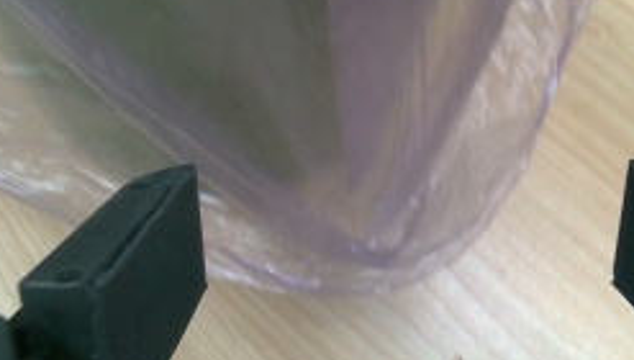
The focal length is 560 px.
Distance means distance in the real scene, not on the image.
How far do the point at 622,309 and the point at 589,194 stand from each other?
5.2 cm

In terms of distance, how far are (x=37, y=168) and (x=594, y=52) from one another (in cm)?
27.1

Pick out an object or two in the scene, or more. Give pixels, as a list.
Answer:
- bag-covered bin wall [242,34]

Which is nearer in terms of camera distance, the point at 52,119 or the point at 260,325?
the point at 260,325

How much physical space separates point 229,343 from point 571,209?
151mm

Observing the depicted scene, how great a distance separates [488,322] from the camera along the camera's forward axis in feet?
0.686

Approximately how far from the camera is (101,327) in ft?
0.214

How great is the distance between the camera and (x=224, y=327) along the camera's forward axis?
201 mm

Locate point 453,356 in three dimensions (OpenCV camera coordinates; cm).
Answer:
(4.9, 6.3, 20.2)

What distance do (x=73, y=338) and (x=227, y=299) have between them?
0.468ft

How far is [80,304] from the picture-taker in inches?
2.52

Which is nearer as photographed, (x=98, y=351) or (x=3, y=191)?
(x=98, y=351)

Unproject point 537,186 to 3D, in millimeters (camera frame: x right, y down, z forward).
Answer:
(97, 3, 240)

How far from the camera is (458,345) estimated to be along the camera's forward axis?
0.669ft

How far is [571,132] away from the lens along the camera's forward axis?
0.256 meters

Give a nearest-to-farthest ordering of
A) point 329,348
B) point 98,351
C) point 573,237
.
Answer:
point 98,351 < point 329,348 < point 573,237

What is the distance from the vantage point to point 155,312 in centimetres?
7.9

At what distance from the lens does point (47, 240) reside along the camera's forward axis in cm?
21.1
